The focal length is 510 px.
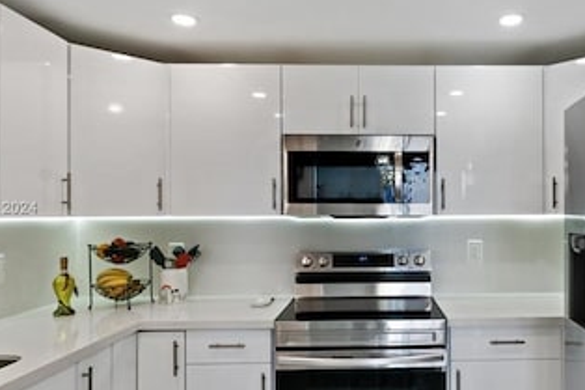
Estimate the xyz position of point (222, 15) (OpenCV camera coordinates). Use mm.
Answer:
(-285, -803, 2442)

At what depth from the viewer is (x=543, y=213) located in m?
2.53

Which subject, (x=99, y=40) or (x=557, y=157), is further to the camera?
(x=99, y=40)

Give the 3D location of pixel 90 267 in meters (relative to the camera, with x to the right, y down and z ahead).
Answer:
(-1.06, 0.40, 3.07)

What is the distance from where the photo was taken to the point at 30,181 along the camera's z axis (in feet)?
7.80

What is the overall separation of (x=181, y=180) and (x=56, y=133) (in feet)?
1.93

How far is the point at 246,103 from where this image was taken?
2.82 m

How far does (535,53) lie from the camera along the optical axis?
8.91 ft

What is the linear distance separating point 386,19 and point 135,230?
1839 mm

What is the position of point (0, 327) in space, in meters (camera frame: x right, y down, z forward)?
(-1.21, 0.57, 2.48)

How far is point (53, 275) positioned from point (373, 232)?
1716 millimetres

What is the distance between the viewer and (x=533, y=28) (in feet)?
7.76

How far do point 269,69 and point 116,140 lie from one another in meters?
0.83

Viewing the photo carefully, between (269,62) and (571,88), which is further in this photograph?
(269,62)

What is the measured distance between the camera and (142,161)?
2817 mm

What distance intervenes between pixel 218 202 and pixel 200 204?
0.10 m

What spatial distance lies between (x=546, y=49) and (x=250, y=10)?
160cm

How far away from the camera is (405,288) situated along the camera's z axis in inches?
109

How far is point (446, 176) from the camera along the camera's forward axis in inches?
103

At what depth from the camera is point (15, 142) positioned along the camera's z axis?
2287 mm
